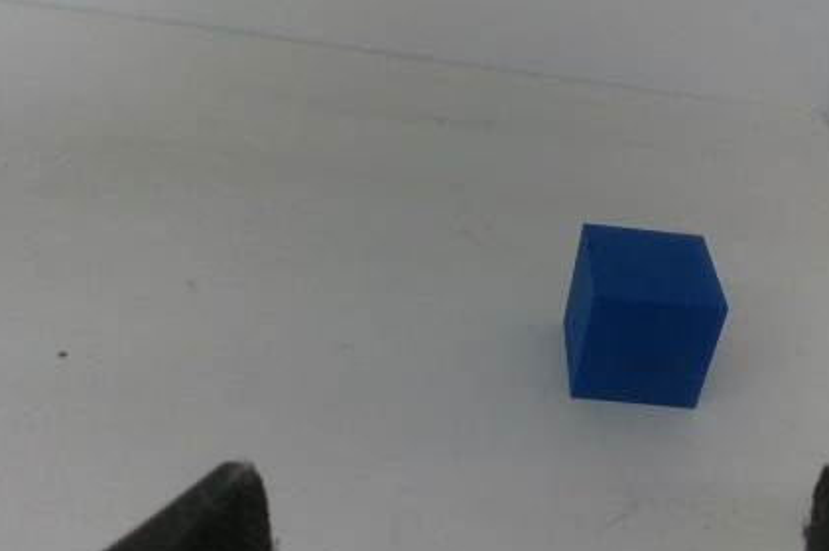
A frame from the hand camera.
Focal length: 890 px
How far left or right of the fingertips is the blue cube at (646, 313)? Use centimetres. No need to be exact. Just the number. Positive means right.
5
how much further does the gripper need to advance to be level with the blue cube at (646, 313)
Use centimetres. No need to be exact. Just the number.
21
